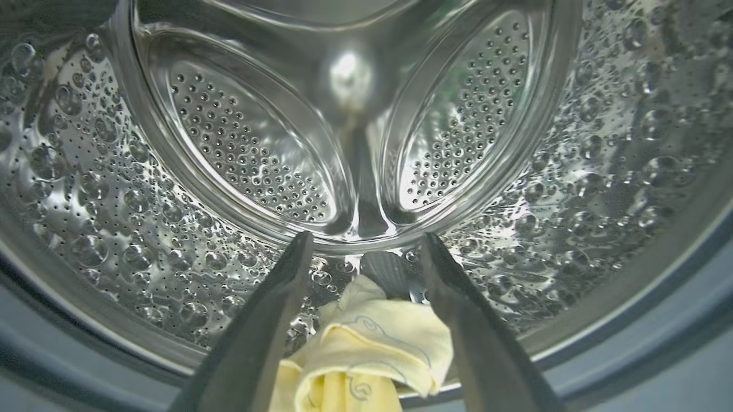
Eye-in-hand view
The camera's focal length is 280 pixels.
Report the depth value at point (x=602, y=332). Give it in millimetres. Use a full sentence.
The z-distance from the camera to point (x=602, y=332) is 148 millimetres.
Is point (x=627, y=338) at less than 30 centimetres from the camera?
Yes.
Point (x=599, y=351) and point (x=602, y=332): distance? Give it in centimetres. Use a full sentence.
The direct distance between point (x=599, y=351) and point (x=602, y=332) works out to 1.0 centimetres.
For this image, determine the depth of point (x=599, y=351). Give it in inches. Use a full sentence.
From the lens, point (x=599, y=351) is about 5.8 inches away.
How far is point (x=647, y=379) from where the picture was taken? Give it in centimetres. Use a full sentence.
The distance from the camera to point (x=647, y=379) is 12.4 centimetres.
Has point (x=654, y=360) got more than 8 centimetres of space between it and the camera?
Yes.
